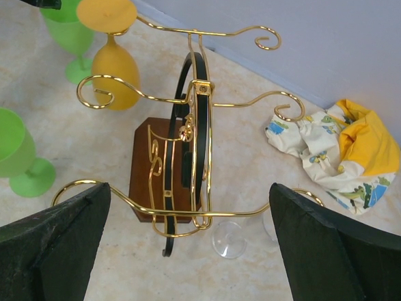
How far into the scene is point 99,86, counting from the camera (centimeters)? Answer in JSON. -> {"result_cm": 42}
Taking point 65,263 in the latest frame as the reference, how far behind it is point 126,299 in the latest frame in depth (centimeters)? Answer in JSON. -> {"result_cm": 33}
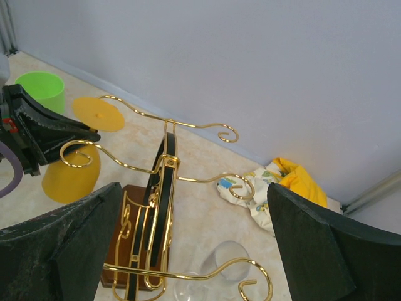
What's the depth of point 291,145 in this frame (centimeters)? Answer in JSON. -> {"result_cm": 72}
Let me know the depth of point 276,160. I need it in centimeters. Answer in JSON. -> {"result_cm": 76}
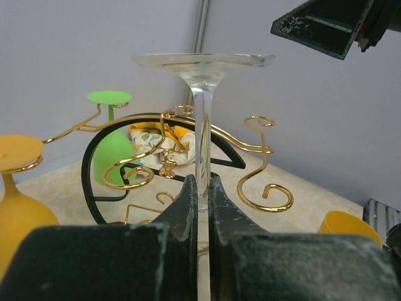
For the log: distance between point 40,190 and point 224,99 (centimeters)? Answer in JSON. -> {"result_cm": 66}
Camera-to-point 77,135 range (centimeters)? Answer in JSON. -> {"result_cm": 67}
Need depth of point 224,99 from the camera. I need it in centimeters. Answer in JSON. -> {"result_cm": 93}
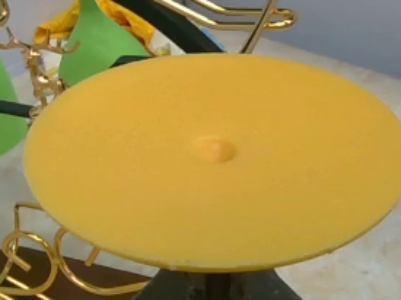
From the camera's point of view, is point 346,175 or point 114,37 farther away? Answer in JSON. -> {"result": "point 114,37"}
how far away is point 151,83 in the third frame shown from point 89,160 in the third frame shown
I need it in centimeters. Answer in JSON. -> {"result_cm": 52}
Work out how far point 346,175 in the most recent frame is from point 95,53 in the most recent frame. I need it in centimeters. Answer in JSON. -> {"result_cm": 31}
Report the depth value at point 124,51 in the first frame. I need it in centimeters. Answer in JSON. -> {"result_cm": 41}
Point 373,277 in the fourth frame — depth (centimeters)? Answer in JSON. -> {"result_cm": 48}
